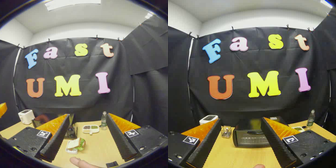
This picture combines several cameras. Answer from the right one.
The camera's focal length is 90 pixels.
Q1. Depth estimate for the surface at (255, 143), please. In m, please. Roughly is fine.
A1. Looks like 0.41 m.

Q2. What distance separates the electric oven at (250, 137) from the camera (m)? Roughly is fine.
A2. Around 0.40 m.

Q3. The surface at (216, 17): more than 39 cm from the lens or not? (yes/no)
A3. Yes

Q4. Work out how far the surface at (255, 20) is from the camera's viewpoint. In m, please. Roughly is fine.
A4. Roughly 0.95 m from the viewpoint.

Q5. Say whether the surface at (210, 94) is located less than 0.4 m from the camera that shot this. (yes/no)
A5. No

